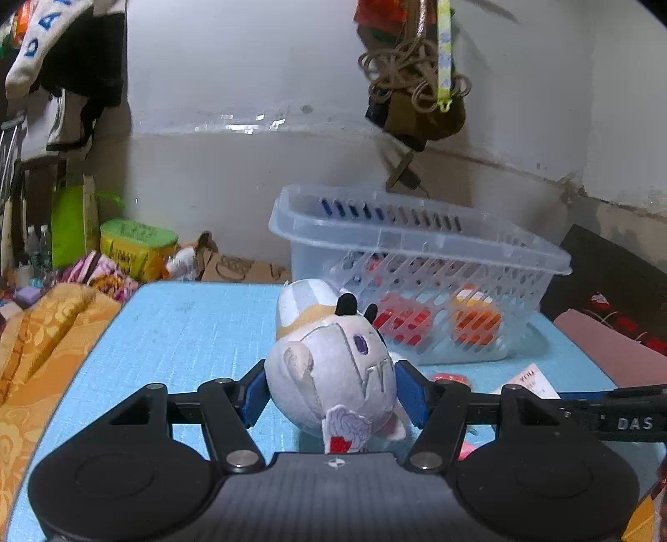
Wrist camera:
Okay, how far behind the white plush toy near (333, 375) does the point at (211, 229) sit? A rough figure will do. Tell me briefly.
Looks like 0.89 m.
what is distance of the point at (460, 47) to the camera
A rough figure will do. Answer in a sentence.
It's about 0.77 m away.
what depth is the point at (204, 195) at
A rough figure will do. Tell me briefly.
0.95 m from the camera.
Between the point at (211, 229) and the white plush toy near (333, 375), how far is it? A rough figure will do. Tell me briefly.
About 1.02 m apart.
